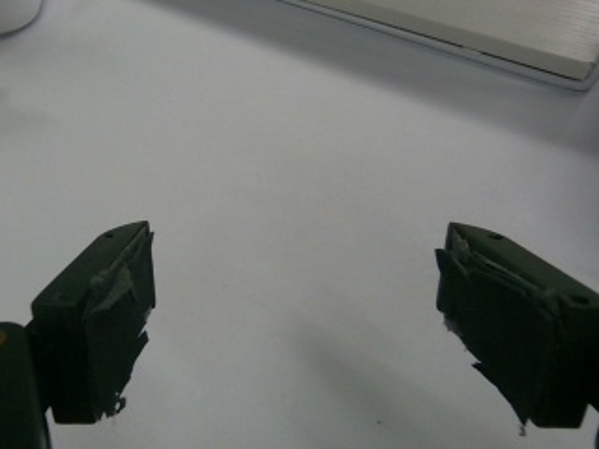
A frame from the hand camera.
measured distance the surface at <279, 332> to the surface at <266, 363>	13 mm
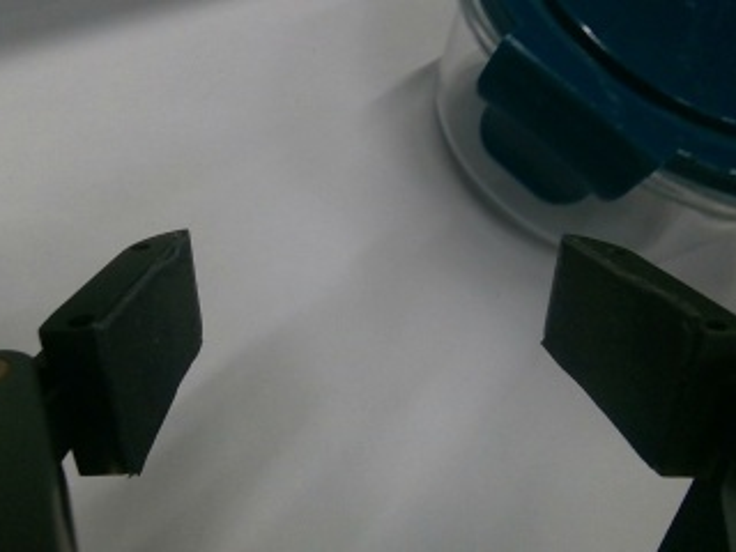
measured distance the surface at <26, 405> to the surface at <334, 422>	85 mm
